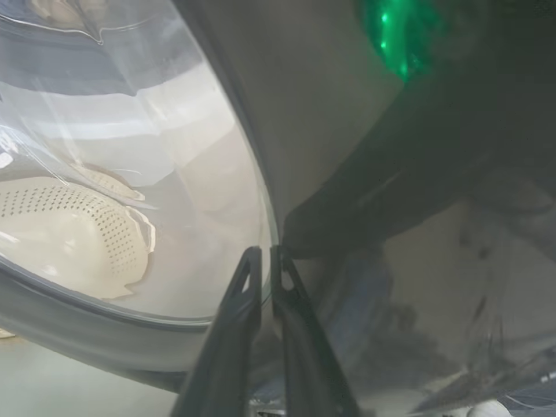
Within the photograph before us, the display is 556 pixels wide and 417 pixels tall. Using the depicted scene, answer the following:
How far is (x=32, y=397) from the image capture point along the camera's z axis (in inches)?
16.73

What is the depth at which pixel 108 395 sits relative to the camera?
1.618 feet

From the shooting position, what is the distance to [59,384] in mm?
457

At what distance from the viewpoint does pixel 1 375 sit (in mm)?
407

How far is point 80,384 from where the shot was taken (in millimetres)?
478
